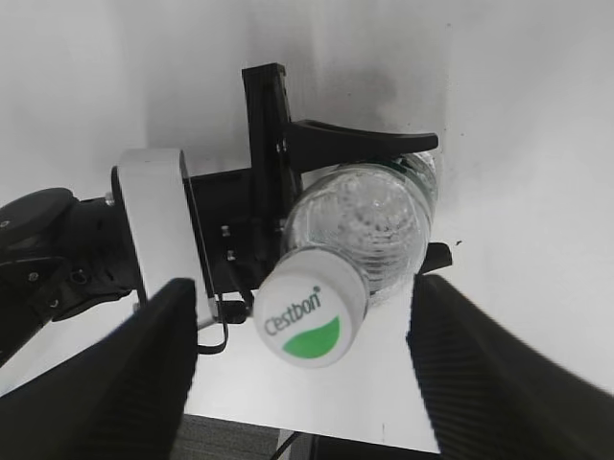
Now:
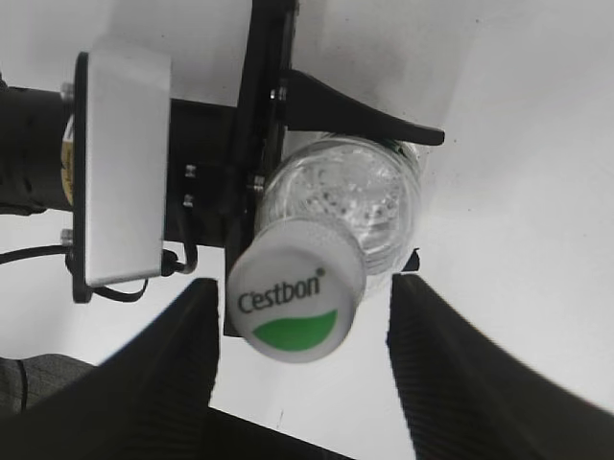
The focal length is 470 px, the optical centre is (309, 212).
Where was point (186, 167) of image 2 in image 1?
[221, 228]
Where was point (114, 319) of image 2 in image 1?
[214, 373]
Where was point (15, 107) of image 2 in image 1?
[86, 217]
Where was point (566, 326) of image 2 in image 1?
out of view
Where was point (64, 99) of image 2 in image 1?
[109, 205]
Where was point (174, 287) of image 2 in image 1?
[255, 332]
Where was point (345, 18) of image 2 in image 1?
[332, 60]
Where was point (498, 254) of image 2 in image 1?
[539, 227]
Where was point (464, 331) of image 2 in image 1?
on the gripper
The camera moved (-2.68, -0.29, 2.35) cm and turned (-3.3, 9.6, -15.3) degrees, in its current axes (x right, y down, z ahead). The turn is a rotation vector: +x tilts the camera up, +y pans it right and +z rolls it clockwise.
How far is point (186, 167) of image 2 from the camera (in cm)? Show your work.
In image 1: (221, 228)
Lens distortion: small
Corrected for the turn = (221, 228) rotated by (3.3, -9.6, 15.3) degrees = (139, 166)
Parallax in x = 139 - 186 = -47 px
Pixels from centre = 139 - 309 = -170 px
Depth = (focal length · move right - pixels from centre · move ahead) / parallax = (470 · (-2.68) - (-170) · 2.35) / (-47) = (-1259.6 - (-399.5)) / (-47) = -860.1 / (-47) = 18.3 cm
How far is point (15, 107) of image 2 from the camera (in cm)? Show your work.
In image 1: (86, 217)
Lens distortion: small
Corrected for the turn = (86, 217) rotated by (3.3, -9.6, 15.3) degrees = (-9, 113)
Parallax in x = -9 - 15 = -24 px
Pixels from centre = -9 - 309 = -318 px
Depth = (focal length · move right - pixels from centre · move ahead) / parallax = (470 · (-2.68) - (-318) · 2.35) / (-24) = (-1259.6 - (-747.3)) / (-24) = -512.3 / (-24) = 21.3 cm
